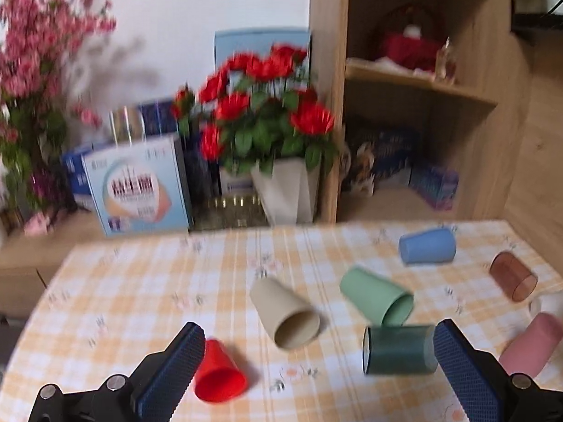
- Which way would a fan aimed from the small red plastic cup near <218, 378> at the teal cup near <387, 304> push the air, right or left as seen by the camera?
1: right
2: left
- 1: right
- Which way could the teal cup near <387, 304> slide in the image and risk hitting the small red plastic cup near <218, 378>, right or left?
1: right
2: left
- 2: left
